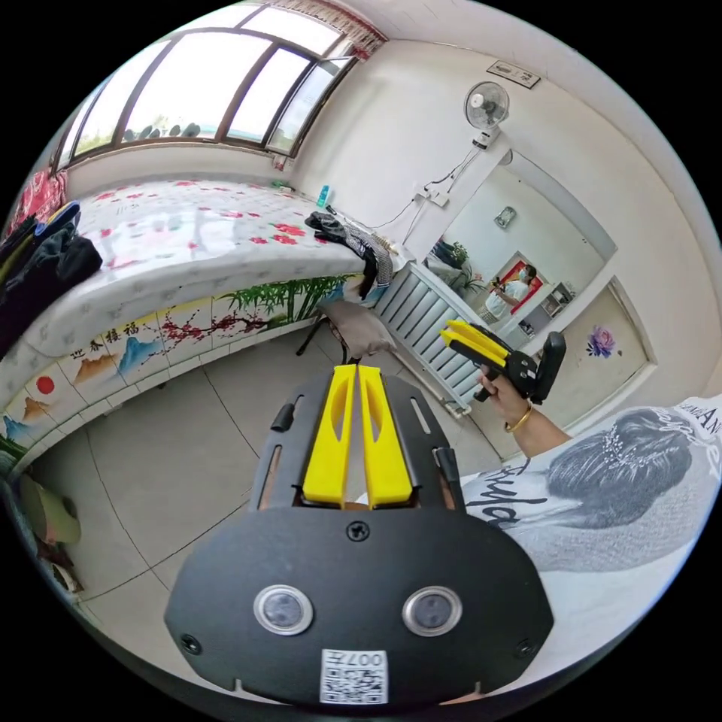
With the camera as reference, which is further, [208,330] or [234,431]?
[234,431]

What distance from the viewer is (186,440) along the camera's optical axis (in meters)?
0.791

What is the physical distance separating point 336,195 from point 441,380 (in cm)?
211.7

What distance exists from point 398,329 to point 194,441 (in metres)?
1.783

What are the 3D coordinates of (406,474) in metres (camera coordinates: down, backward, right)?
(0.038, -0.067, 0.014)

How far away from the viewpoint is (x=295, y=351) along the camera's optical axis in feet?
5.024

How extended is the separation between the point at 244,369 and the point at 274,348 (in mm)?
293

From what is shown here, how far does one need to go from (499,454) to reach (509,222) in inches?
162.75

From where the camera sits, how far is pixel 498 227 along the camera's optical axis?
3135 millimetres

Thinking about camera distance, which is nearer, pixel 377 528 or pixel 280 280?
pixel 377 528

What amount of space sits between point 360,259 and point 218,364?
43.40 inches

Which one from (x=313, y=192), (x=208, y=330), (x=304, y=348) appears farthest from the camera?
(x=313, y=192)

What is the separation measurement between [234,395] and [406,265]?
1572mm

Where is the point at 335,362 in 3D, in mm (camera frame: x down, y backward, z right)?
(-20, -1666, -231)

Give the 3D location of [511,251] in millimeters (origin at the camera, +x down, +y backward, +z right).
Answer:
(-2248, -3214, 2910)

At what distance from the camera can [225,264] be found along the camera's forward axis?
56.3 cm

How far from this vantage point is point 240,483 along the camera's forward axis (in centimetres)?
82.5

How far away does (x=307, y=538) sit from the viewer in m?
0.043

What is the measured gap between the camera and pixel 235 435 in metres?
0.960

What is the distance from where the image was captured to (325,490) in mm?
61

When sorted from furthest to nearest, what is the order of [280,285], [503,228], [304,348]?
[503,228] > [304,348] > [280,285]

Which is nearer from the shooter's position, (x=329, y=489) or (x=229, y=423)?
(x=329, y=489)

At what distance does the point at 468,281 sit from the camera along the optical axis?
12.483 feet
